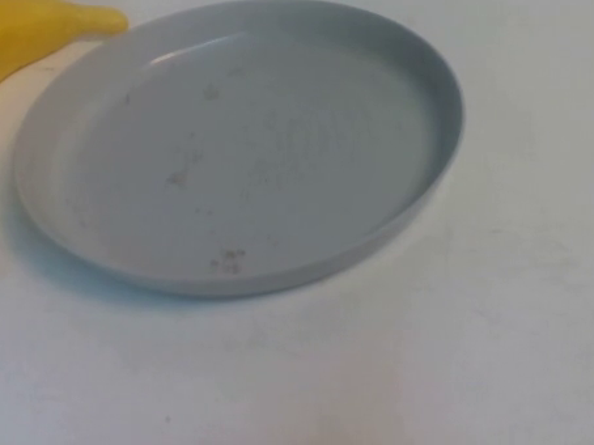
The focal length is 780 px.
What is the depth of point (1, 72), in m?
0.374
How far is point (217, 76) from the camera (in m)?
0.374
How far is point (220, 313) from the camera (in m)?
0.273
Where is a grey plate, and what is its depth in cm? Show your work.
Position in the image: (237, 144)
Edges: (15, 186), (462, 112)
Span in the image = sqrt((462 - 15)^2 + (186 - 112)^2) = 453 px
Actual span: about 18.0 cm
Depth = focal length * actual span / span in the image = 780 * 18.0 / 453 = 31.0 cm
